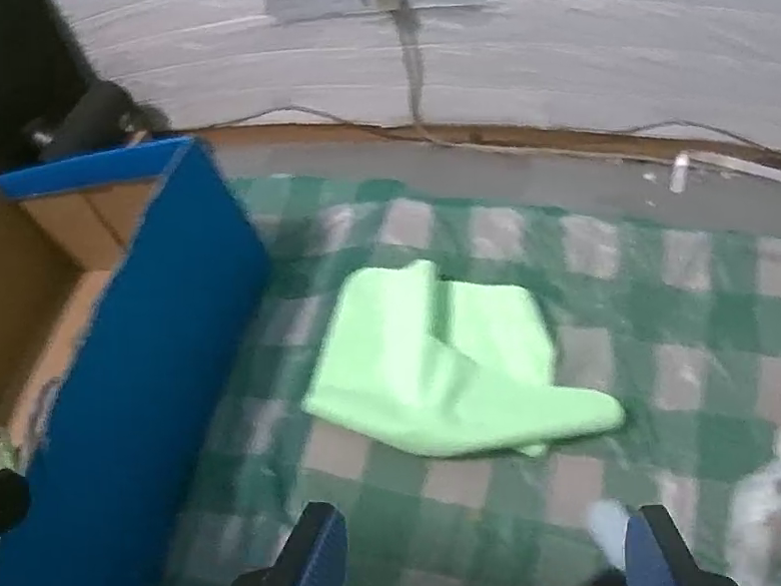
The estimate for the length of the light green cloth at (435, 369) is 16 cm.
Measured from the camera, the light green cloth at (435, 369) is 30 cm away.
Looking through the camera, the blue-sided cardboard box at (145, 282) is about 27 cm away.
